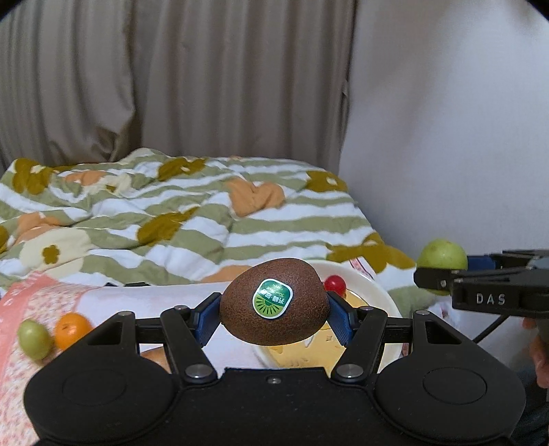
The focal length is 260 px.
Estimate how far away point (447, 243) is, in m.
0.19
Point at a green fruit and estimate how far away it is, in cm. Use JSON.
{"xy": [445, 254], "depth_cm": 18.7}
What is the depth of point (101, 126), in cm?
96.3
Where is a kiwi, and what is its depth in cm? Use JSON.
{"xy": [277, 302], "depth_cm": 12.5}
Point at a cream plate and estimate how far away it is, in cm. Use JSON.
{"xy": [321, 350], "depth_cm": 28.9}
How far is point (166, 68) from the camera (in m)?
0.96
